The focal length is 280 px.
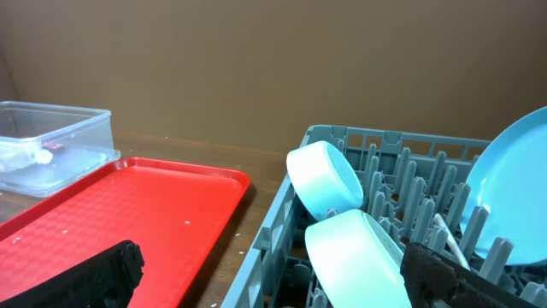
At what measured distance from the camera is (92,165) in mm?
559

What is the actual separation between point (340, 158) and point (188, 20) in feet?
1.537

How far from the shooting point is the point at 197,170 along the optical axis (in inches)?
21.58

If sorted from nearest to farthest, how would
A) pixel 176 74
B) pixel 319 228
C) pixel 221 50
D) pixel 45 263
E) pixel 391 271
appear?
1. pixel 391 271
2. pixel 319 228
3. pixel 45 263
4. pixel 221 50
5. pixel 176 74

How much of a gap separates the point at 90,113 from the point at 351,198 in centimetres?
57.5

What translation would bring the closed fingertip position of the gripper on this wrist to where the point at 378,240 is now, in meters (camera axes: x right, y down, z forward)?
(0.080, 0.030, 0.110)

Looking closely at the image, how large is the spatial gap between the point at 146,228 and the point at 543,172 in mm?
503

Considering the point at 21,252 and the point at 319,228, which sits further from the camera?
the point at 21,252

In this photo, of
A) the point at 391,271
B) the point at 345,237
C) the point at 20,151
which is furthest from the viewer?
the point at 20,151

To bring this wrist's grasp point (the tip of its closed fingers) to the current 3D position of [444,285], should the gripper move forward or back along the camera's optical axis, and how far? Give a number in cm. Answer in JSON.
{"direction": "back", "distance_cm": 2.2}

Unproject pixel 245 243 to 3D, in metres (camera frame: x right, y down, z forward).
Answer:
(-0.034, 0.122, 0.376)

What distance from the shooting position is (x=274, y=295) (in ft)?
0.946

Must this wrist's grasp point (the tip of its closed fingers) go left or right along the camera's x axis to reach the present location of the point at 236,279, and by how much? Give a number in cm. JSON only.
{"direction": "left", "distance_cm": 2.5}

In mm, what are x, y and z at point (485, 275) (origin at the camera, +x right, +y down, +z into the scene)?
(213, 120, 271)

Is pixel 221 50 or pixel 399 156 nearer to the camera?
pixel 399 156

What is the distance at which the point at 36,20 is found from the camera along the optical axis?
0.718m

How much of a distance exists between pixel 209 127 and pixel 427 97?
48.5 cm

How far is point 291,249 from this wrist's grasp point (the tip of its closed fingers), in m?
0.277

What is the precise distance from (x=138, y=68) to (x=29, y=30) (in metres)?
0.343

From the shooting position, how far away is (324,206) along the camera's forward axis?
31.9cm

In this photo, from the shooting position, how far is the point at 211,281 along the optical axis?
31.9cm

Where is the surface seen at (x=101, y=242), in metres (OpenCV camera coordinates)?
(-0.228, 0.120, 0.369)

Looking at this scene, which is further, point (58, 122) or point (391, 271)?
point (58, 122)

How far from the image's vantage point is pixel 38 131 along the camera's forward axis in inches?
25.86

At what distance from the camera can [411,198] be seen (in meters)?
0.370

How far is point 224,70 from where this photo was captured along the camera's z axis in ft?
2.053

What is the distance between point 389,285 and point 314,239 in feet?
0.199
